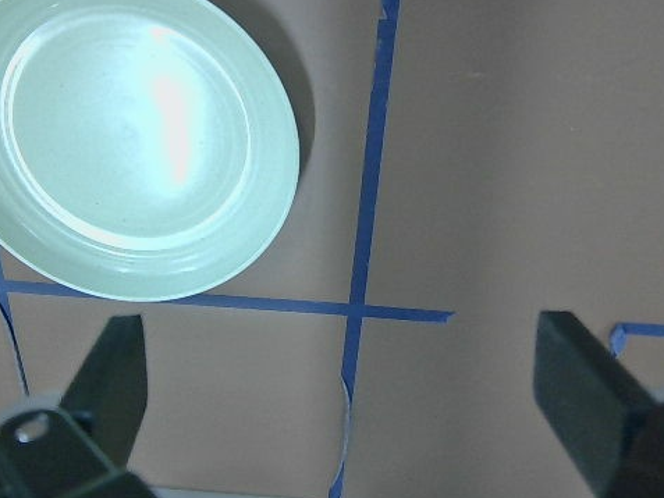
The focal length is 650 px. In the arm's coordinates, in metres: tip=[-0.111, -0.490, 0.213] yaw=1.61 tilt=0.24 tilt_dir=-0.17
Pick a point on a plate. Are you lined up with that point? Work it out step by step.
Plate: at (119, 128)
Going straight down, the gripper lands at: (340, 74)
Offset right in the image ≈ -0.123 m
Offset up in the image ≈ -0.029 m
Image right, in the arm's axes = (cos(yaw), sin(yaw)) = (cos(1.61), sin(1.61)) = (-0.039, 0.999)
Image up, in the arm's axes = (-sin(yaw), cos(yaw)) = (-0.999, -0.039)
Move = offset right * image right + offset up * image up = -0.123 * (-0.039, 0.999) + (-0.029) * (-0.999, -0.039) = (0.034, -0.122) m
Target = tip + move = (-0.111, -0.490) + (0.034, -0.122) = (-0.077, -0.612) m
Distance to move = sqrt(0.034^2 + (-0.122)^2) = 0.127 m
Lined up (within 0.02 m)? 0.127 >= 0.02, so no
